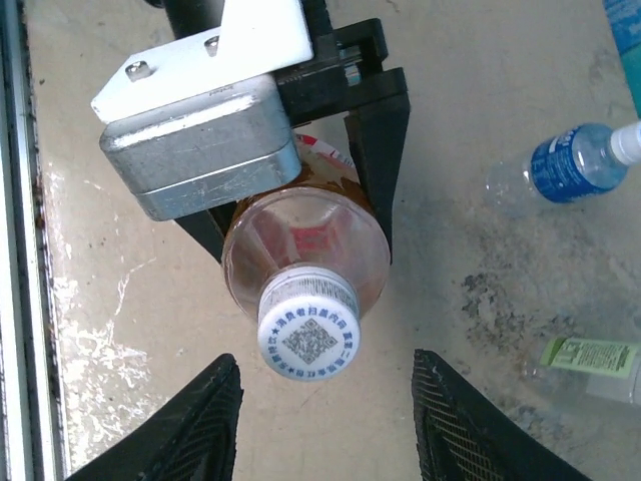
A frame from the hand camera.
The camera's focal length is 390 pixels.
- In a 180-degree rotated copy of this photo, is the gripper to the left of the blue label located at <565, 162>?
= no
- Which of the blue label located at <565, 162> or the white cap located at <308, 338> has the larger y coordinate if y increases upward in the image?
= the blue label
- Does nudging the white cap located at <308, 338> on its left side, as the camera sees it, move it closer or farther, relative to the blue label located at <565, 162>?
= closer
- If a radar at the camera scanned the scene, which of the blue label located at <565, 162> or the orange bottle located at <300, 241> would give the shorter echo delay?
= the orange bottle
